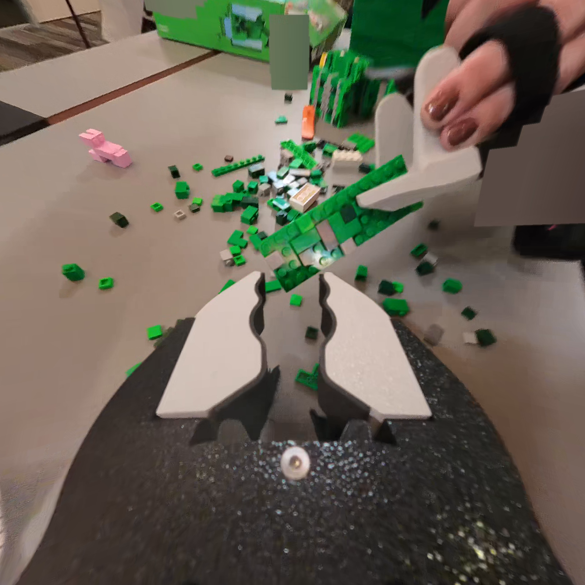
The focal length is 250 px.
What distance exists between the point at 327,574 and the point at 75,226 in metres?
0.274

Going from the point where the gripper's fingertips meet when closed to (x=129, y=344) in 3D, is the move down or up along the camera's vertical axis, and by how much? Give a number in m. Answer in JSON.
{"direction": "down", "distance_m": 0.043}

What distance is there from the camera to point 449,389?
0.224 ft

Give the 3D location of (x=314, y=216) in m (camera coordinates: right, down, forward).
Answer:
(0.012, -0.041, 0.133)

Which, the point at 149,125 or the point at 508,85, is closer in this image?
the point at 508,85

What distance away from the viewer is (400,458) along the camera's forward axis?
5.0 cm

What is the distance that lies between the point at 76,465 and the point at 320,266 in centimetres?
11.9

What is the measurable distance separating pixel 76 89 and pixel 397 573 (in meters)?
0.548

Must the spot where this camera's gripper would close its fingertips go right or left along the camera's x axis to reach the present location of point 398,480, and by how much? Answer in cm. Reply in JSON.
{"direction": "right", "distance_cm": 2.0}

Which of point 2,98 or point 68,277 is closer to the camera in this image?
point 68,277

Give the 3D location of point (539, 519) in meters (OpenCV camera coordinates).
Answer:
(0.128, 0.118, 0.128)

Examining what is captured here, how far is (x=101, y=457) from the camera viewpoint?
53 mm

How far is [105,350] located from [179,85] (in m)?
0.422

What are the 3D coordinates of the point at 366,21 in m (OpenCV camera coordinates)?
(0.119, -0.433, 0.392)

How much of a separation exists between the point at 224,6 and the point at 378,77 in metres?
0.315

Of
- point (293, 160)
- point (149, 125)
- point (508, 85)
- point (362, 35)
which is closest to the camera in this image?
point (508, 85)

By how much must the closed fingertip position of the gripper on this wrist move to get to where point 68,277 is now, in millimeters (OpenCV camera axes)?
(-161, -2, 32)

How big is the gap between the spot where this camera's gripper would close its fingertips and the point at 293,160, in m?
0.202

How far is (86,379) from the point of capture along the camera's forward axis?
0.146 metres

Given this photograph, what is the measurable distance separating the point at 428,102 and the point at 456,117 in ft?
0.048

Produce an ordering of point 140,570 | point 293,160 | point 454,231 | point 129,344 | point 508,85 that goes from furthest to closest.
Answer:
point 293,160 > point 454,231 > point 129,344 > point 508,85 > point 140,570

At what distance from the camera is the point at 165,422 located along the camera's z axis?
0.198 feet

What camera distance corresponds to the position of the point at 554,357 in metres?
0.179

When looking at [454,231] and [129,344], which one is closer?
[129,344]

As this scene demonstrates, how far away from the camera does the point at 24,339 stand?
0.508 ft

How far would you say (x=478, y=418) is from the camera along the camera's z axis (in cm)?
6.2

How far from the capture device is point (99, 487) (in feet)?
0.161
